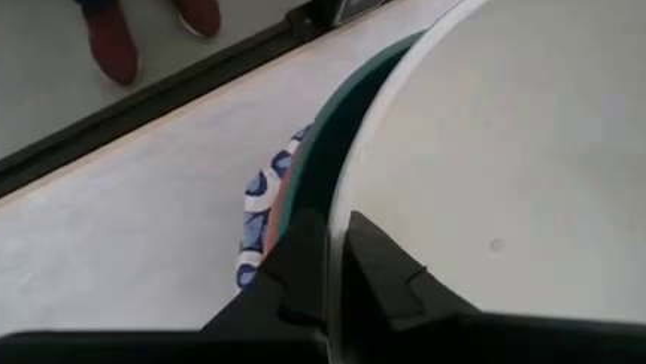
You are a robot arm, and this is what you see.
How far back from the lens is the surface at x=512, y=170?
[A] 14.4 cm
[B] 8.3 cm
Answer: [A]
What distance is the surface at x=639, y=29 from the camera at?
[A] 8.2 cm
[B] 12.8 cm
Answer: [B]
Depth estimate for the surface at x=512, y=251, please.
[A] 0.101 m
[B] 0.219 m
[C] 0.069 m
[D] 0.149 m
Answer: [D]
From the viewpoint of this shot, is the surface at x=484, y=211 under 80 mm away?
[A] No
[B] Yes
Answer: [A]
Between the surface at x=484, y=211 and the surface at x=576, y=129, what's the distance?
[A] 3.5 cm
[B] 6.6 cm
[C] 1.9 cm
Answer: [A]
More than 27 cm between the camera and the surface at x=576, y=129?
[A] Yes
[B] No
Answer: [B]
